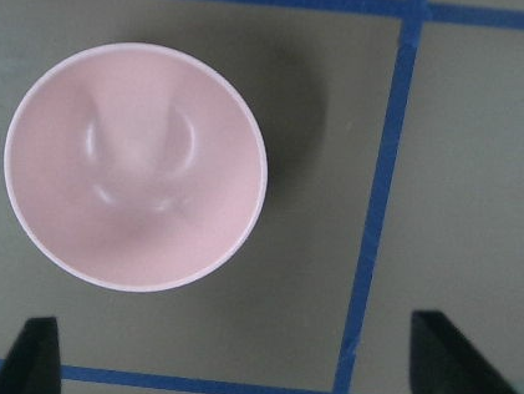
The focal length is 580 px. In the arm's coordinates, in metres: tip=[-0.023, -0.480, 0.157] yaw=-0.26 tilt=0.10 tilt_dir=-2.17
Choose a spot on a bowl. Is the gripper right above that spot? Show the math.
Bowl: at (137, 167)
Going straight down, the gripper lands at: (222, 180)
Offset right in the picture ~ -0.046 m
Offset up in the picture ~ 0.000 m
Picture right, in the arm's axes = (cos(yaw), sin(yaw)) = (cos(-0.26), sin(-0.26)) = (0.966, -0.257)
Picture up, in the arm's axes = (-sin(yaw), cos(yaw)) = (0.257, 0.966)
Move = offset right * picture right + offset up * picture up = -0.046 * (0.966, -0.257) + 0.000 * (0.257, 0.966) = (-0.044, 0.012) m
New position = tip + move = (-0.023, -0.480) + (-0.044, 0.012) = (-0.067, -0.468) m
Length of the move = sqrt((-0.044)**2 + 0.012**2) = 0.046 m
Lined up (within 0.02 m)? 0.046 >= 0.02, so no
